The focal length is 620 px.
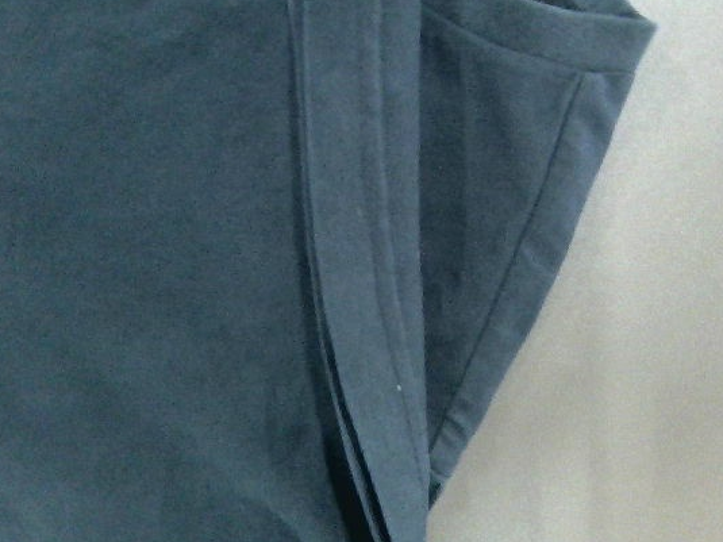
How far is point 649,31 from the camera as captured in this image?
177mm

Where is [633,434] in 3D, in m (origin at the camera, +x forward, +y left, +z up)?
(0.189, -0.083, -0.050)

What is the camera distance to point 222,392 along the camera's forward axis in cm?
17.8

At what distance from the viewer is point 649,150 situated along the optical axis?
19.1cm

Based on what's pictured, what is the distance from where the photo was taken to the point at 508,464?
0.188 m

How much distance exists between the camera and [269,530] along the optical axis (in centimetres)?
17.7

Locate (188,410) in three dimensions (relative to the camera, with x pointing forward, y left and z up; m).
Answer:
(0.177, 0.048, -0.039)

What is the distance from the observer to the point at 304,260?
0.180 metres

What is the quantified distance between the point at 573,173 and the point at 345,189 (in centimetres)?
6.7

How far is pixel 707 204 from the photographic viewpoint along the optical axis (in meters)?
0.191

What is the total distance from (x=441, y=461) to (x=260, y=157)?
0.103 meters

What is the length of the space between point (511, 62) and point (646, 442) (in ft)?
0.398

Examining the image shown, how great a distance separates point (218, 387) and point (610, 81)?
143mm

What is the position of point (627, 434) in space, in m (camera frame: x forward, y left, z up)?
(0.189, -0.081, -0.050)

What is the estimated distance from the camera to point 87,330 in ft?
0.586

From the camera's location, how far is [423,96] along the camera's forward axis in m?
0.183

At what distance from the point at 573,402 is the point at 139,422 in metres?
0.126
